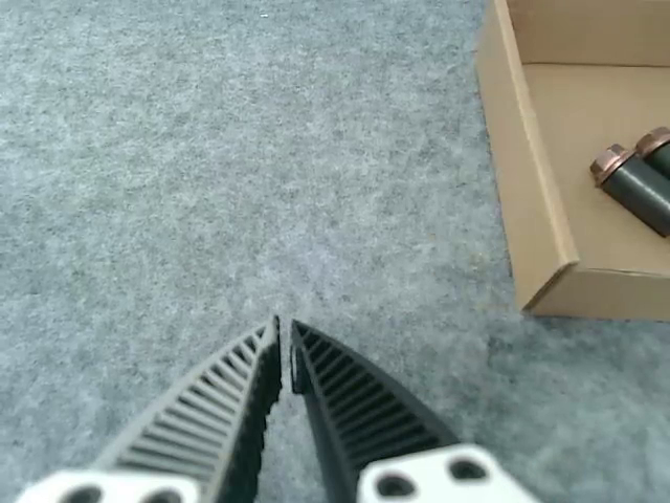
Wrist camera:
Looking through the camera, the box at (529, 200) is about 0.173 m away.
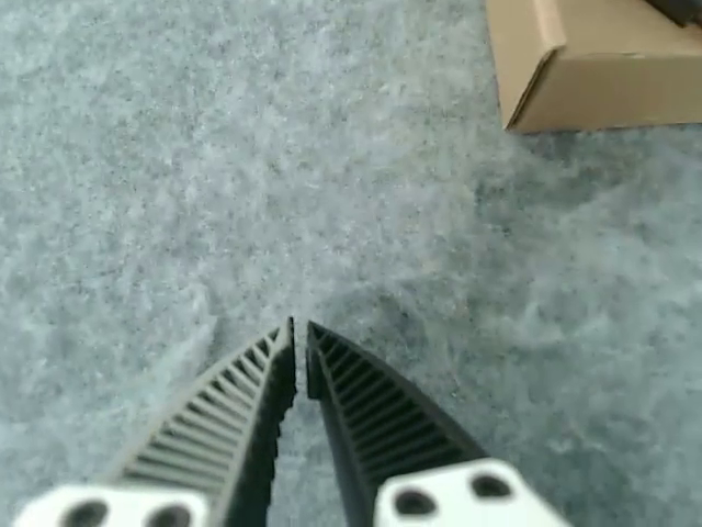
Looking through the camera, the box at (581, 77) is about 0.127 m away.
